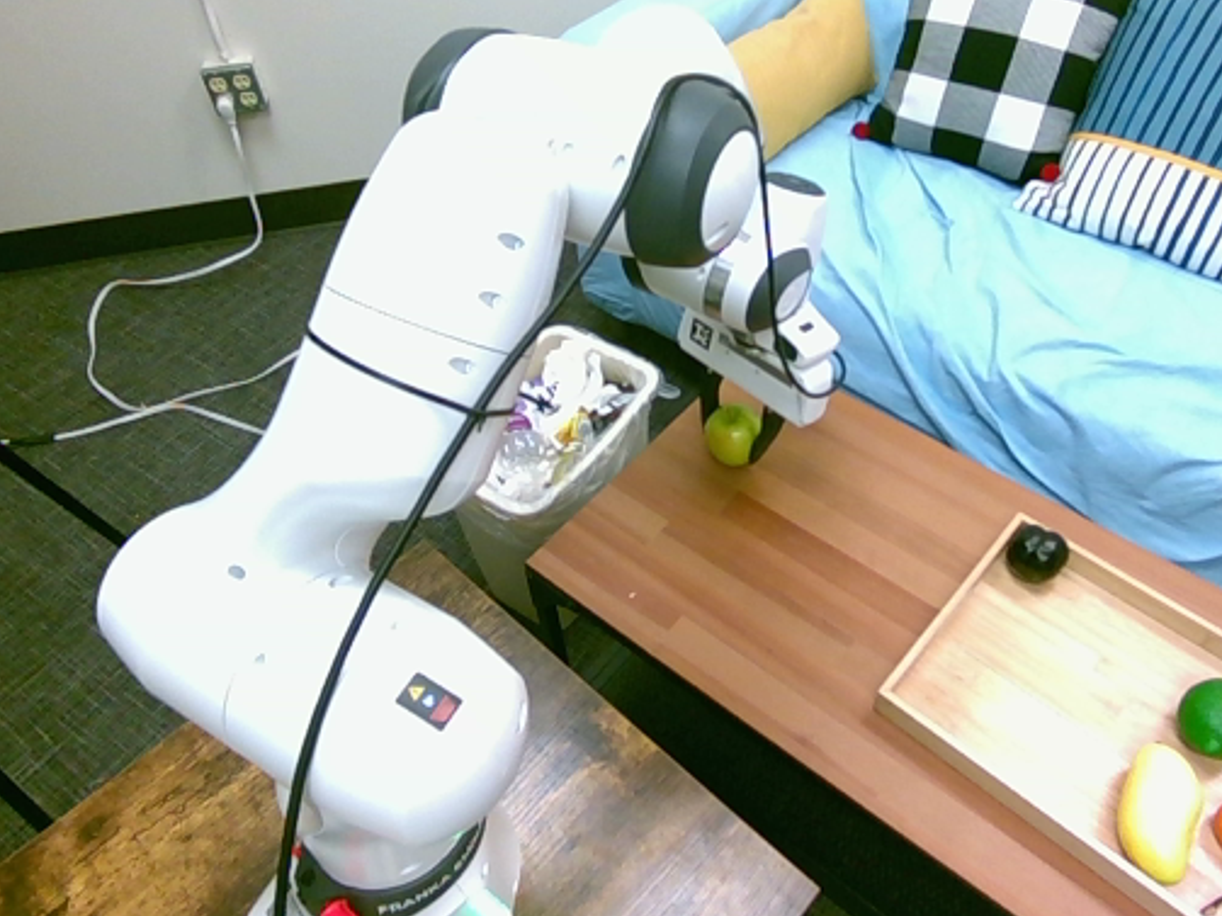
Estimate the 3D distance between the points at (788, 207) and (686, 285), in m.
0.127
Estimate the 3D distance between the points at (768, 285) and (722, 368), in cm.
23.0
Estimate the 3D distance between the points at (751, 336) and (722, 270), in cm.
14.1
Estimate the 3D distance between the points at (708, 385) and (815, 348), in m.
0.184
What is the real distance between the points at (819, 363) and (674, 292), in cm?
19.3
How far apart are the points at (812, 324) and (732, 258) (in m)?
0.168
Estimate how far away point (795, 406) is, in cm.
106.0
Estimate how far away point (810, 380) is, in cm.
102.7
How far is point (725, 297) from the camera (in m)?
0.921
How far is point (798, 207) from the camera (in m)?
0.946
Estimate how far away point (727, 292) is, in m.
0.917
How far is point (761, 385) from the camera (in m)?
1.087
